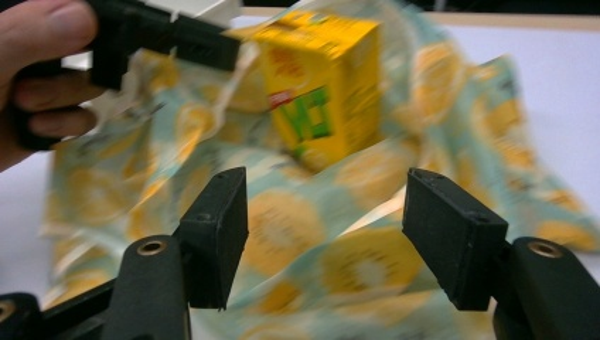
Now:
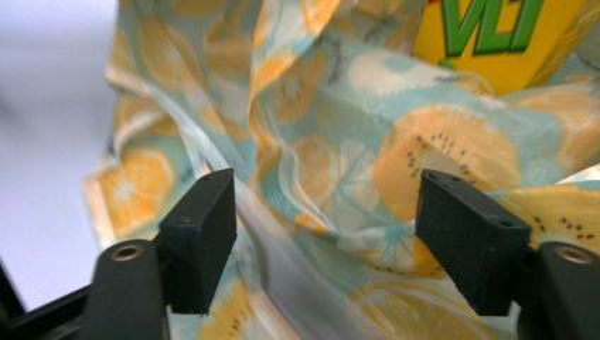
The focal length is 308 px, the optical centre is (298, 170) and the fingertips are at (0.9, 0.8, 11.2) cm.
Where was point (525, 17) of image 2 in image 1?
[325, 114]
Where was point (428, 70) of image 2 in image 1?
[270, 159]
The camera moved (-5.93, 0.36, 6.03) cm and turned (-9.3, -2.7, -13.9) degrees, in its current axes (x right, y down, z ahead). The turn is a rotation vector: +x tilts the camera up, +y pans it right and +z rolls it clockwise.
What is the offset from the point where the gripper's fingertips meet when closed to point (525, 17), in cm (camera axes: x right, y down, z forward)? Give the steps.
Match in image 1: (325, 114)
Lens distortion: small
Without the rotation = (325, 114) rotated by (9.3, 2.7, 13.9) degrees = (361, 71)
Disparity in x = 361 - 525 = -164 px
Pixels from centre = 361 - 298 = 63 px
Depth = (focal length × move right - pixels from centre × move ahead) / disparity = (308 × (-5.93) - 63 × 6.03) / (-164) = (-1826.44 - 379.89) / (-164) = -2206.33 / (-164) = 13.5 cm
Right of the camera ≈ 10.1 cm
Down from the camera ≈ -6.8 cm
From the fingertips = (right, down, depth) - fingertips = (10.1, -6.8, 13.5) - (0.9, 0.8, 11.2) = (9.2, -7.6, 2.3) cm
Between the fingers? no
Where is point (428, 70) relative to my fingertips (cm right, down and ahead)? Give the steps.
Match in image 1: (270, 159)
Lens distortion: small
Without the rotation = (270, 159) rotated by (9.3, 2.7, 13.9) degrees = (294, 104)
Disparity in x = 294 - 428 = -134 px
Pixels from centre = 294 - 298 = -4 px
Depth = (focal length × move right - pixels from centre × move ahead) / disparity = (308 × (-5.93) - (-4) × 6.03) / (-134) = (-1826.44 - (-24.12)) / (-134) = -1802.32 / (-134) = 13.5 cm
Right of the camera = (x - centre x) × depth / focal length = (428 - 298) × 13.5 / 308 = 5.7 cm
Down from the camera = (y - centre y) × depth / focal length = (70 - 170) × 13.5 / 308 = -4.4 cm
From the fingertips = (right, down, depth) - fingertips = (5.7, -4.4, 13.5) - (0.9, 0.8, 11.2) = (4.8, -5.2, 2.3) cm
Between the fingers? no
